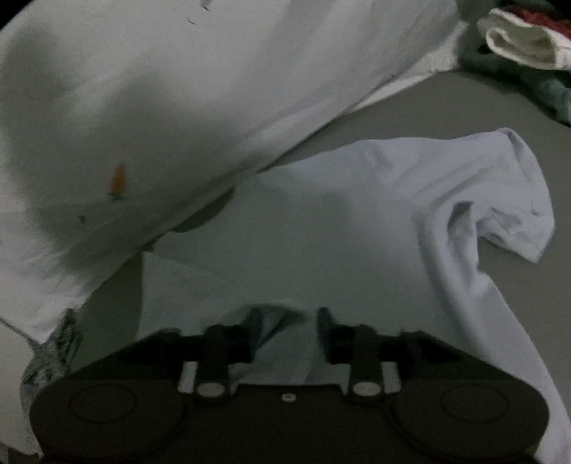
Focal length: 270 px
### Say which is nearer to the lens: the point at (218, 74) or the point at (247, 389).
the point at (247, 389)

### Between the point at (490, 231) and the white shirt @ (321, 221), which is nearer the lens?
the point at (490, 231)

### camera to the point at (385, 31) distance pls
28.6 cm

